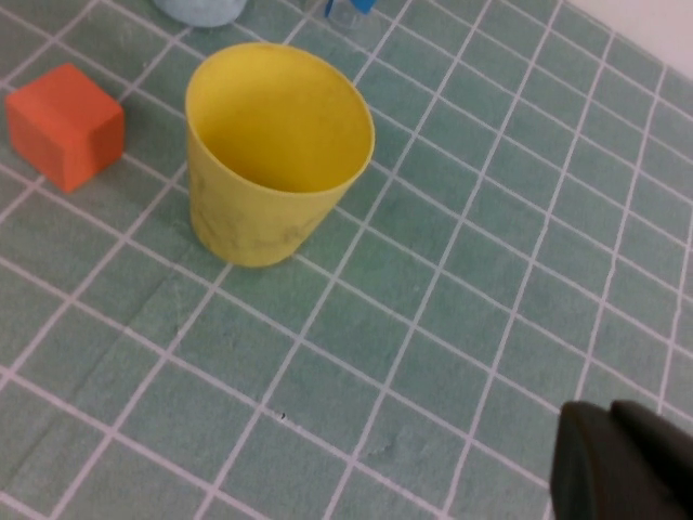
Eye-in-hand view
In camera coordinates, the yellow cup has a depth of 0.342 m.
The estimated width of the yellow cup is 0.078 m.
